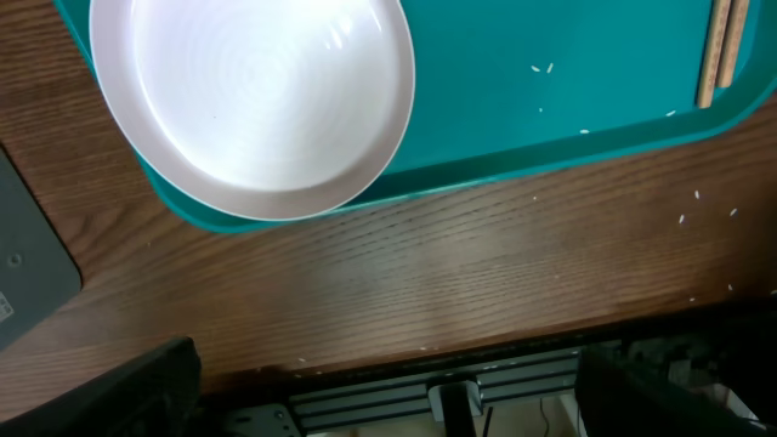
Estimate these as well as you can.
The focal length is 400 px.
Right now, the teal tray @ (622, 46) is 25cm from the gripper tips.
To line up with the wooden stick @ (719, 18), the gripper must shift right.
The remaining forward travel before the fingers are even with the wooden stick @ (719, 18) is 19cm.
In image space, the end effector points at the wooden stick @ (719, 18) after moving up.
